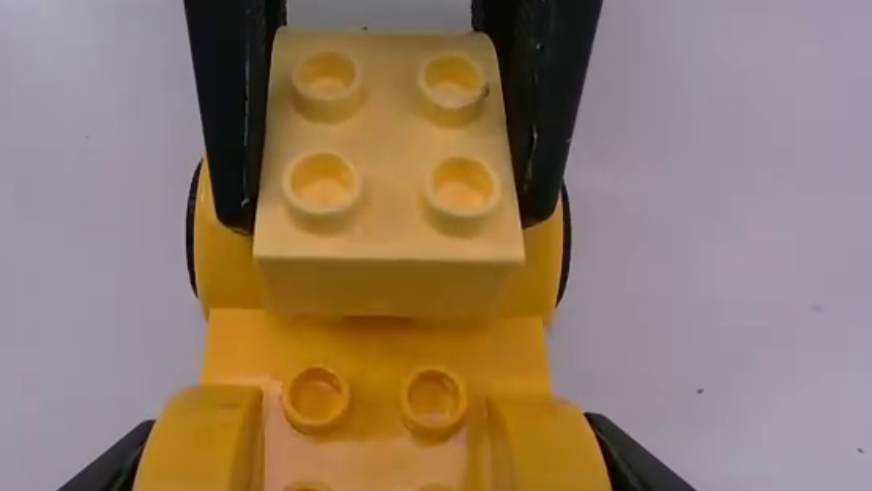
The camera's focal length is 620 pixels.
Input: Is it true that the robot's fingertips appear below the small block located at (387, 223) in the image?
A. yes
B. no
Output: A
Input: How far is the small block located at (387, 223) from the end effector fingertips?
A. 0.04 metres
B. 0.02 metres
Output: A
